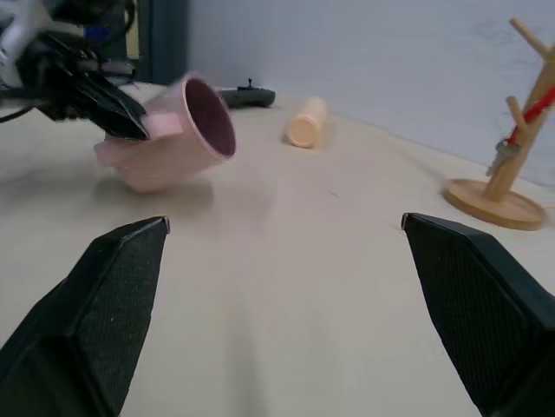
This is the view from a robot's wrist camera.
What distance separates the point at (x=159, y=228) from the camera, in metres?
0.095 metres
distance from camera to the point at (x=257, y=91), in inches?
30.0 inches
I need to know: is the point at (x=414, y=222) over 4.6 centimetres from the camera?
Yep
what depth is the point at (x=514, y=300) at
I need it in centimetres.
6.1 centimetres
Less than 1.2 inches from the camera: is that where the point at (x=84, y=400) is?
Nope
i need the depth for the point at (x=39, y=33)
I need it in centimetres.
25.3 centimetres
